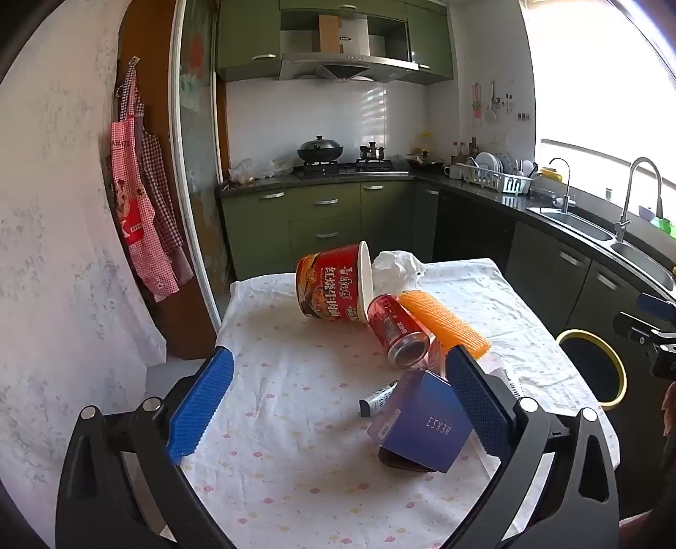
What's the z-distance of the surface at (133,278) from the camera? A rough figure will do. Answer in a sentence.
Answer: The surface at (133,278) sits 0.9m from the camera.
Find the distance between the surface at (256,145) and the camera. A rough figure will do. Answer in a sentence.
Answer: Judging by eye, the surface at (256,145) is 1.7m from the camera.
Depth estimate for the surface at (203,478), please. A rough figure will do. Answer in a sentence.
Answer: The estimated depth of the surface at (203,478) from the camera is 0.2m.
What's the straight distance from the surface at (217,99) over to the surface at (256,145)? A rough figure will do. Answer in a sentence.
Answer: From the surface at (217,99) to the surface at (256,145) it is 0.5m.
